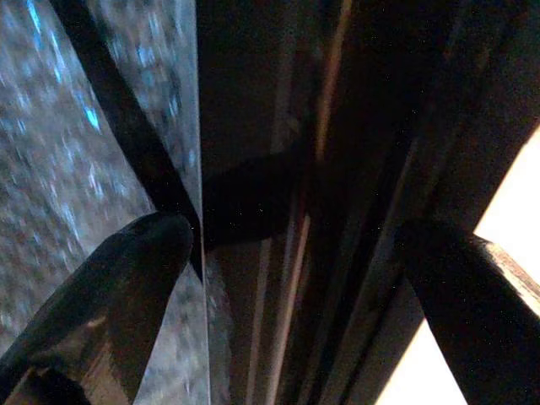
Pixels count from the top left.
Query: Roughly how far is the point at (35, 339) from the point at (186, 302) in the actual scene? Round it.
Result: 7 cm
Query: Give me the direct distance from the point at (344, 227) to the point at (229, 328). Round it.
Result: 6 cm
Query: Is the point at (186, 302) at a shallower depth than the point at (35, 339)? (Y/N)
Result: N
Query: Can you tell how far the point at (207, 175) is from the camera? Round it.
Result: 9 cm
